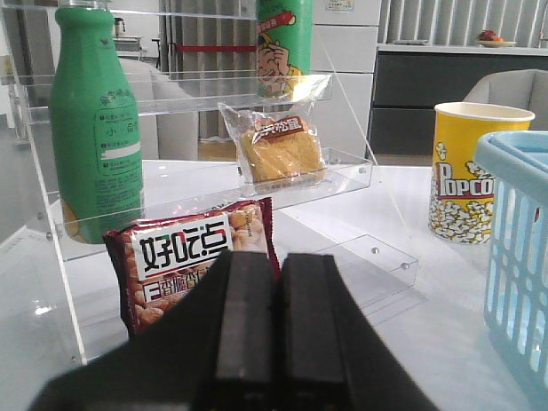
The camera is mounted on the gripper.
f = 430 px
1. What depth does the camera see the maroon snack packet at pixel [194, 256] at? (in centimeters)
Maybe 34.7 centimeters.
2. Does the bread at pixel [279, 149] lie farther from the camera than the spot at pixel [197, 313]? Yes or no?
Yes
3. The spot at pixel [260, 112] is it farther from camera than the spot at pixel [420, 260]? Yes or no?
No
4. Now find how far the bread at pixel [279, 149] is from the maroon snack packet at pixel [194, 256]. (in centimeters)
They're about 16.4 centimeters apart.
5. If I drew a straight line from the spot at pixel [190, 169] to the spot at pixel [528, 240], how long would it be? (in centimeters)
Close to 67.8 centimeters.
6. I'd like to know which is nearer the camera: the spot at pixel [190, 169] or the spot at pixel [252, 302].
Closer: the spot at pixel [252, 302]
